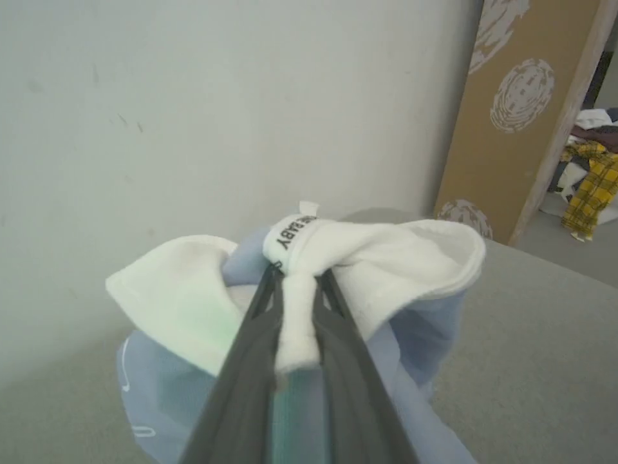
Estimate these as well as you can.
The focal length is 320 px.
- closest between the pale wall at <157, 97> and the brown patterned board at <517, 109>: pale wall
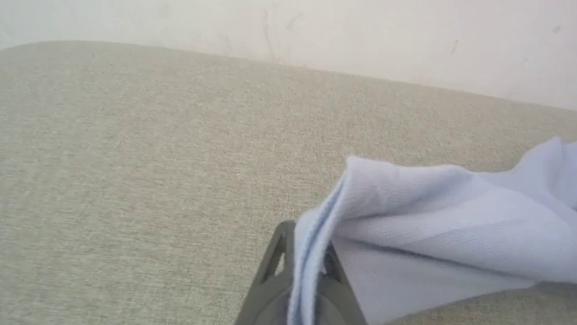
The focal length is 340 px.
- closest between the spot at pixel <131, 311> and the pale wall at <353, 3>: spot at pixel <131, 311>
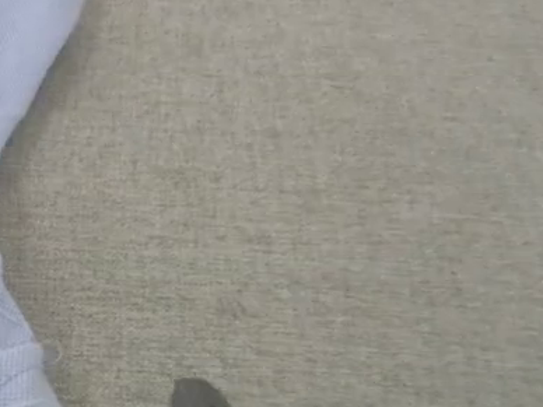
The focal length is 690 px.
- closest between the spot at pixel <151, 374> and the spot at pixel <487, 256>: spot at pixel <151, 374>
